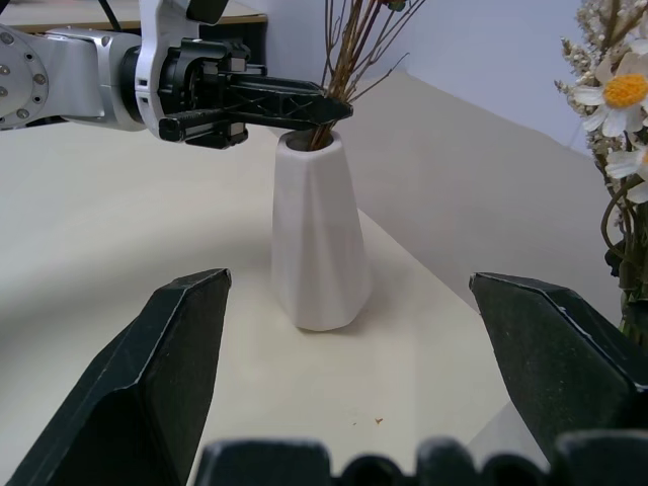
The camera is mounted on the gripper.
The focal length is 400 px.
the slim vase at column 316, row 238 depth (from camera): 26.5 cm
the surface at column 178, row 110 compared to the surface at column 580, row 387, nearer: the surface at column 580, row 387
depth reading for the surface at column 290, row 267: 28.5 cm
